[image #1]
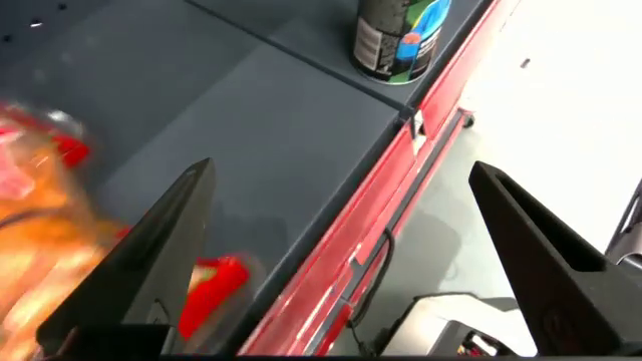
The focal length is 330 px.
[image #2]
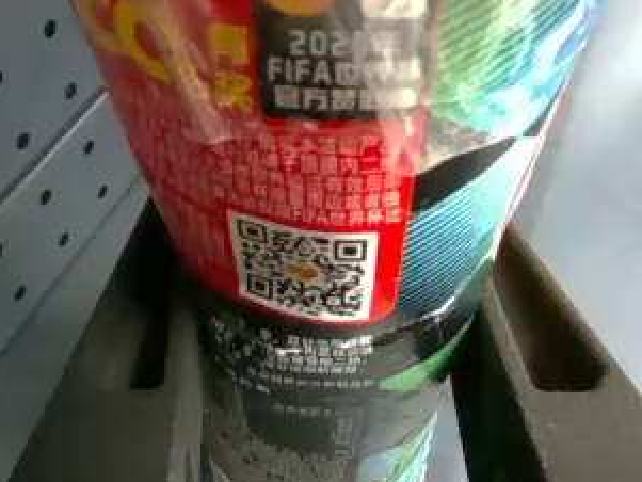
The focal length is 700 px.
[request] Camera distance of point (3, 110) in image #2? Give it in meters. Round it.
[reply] 0.21 m
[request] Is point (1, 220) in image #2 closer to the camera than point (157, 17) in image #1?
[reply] Yes
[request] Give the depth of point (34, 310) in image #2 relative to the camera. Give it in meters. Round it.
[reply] 0.25 m
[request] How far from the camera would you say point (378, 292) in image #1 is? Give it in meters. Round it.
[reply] 1.06 m
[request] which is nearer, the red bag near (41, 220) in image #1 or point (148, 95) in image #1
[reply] The red bag near (41, 220) in image #1
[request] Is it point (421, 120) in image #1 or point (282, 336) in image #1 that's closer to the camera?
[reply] Point (282, 336) in image #1
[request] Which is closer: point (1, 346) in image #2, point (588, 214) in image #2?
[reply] Point (1, 346) in image #2
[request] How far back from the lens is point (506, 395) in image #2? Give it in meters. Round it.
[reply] 0.08 m
